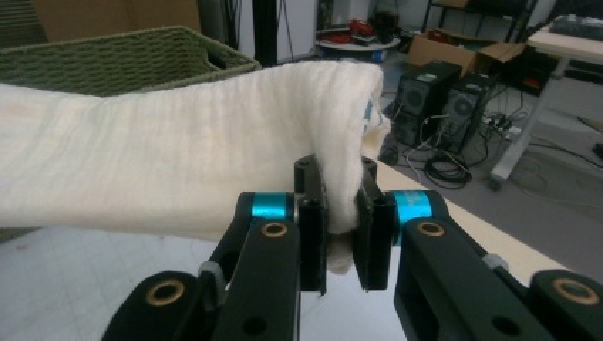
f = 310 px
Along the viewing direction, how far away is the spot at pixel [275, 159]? About 136 mm
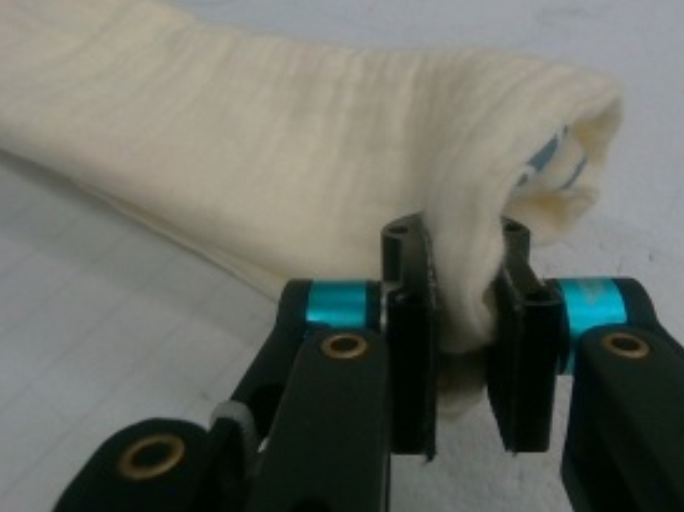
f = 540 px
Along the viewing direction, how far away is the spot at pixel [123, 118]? About 161 mm
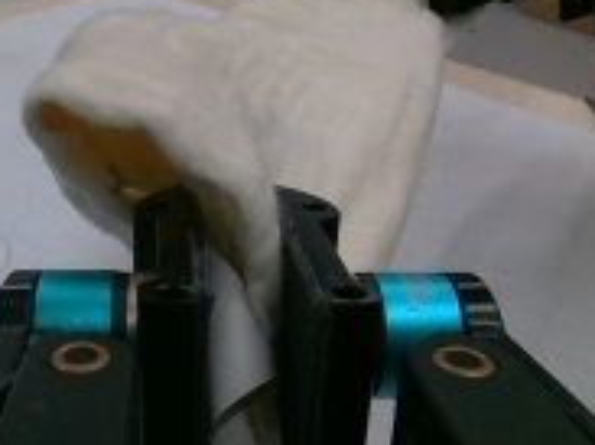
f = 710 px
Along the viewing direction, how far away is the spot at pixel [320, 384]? About 79 mm
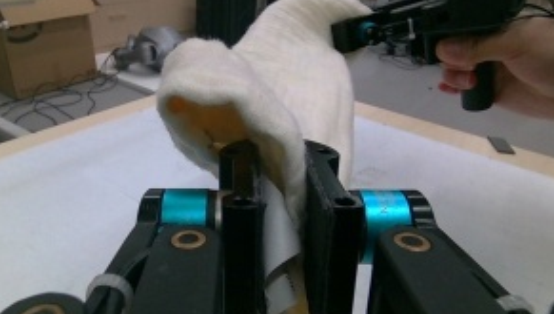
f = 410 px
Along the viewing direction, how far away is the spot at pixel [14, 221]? About 319 mm
